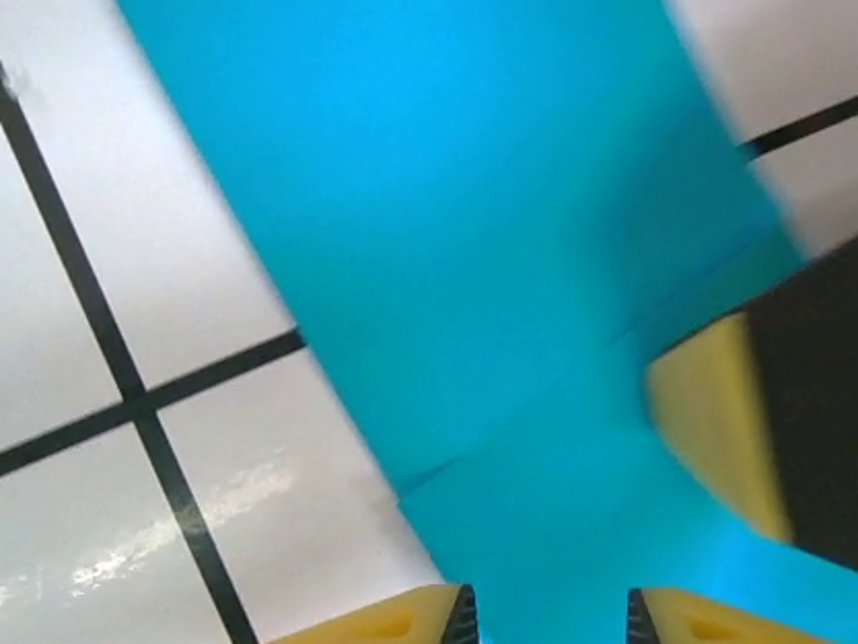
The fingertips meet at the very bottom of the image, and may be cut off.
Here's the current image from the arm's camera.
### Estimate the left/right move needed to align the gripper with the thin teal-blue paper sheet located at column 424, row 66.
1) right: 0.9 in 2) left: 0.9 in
2

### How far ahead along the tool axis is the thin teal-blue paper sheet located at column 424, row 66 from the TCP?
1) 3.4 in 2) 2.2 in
1

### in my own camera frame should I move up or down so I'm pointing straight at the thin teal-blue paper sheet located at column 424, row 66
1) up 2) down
1

